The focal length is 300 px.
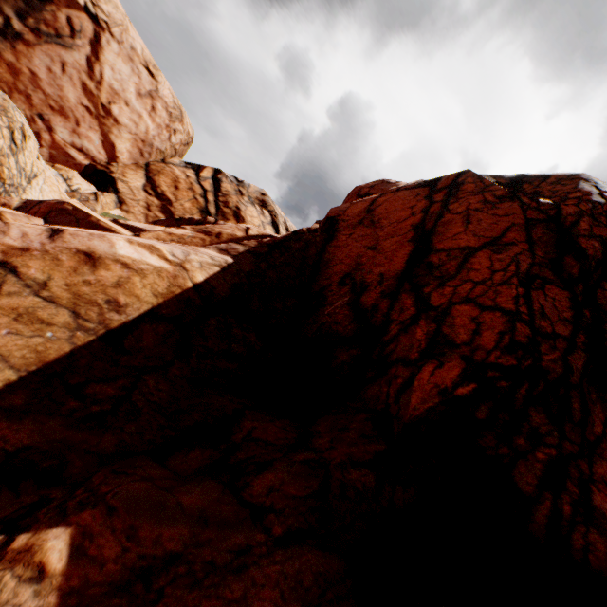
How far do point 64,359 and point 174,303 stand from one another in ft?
8.49

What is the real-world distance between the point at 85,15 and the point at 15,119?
15.4 metres

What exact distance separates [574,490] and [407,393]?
11.1ft

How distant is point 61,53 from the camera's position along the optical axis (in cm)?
2500

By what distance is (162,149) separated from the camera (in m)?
34.0

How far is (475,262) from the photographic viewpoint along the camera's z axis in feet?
29.5

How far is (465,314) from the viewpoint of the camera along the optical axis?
8055 millimetres

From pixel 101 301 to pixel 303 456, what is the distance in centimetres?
536

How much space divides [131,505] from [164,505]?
419 mm

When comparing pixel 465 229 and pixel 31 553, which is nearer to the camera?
pixel 31 553

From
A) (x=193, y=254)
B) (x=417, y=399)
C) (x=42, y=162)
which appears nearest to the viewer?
(x=417, y=399)

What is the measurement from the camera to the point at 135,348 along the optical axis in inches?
278

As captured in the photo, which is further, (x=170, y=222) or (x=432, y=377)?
(x=170, y=222)

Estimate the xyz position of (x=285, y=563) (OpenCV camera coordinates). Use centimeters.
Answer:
(-24, 356, 415)

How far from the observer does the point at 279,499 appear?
4879 millimetres

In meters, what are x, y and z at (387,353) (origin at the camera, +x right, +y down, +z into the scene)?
(2.38, 1.41, 8.60)

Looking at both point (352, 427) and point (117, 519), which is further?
point (352, 427)

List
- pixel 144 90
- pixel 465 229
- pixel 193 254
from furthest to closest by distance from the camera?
pixel 144 90 → pixel 465 229 → pixel 193 254

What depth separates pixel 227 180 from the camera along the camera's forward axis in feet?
121

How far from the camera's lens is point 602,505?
567cm

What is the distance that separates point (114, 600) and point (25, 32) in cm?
3664

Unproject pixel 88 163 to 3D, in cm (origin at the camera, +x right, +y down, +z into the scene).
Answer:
(-2026, -1319, 2862)

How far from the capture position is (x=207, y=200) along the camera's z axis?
3372 cm
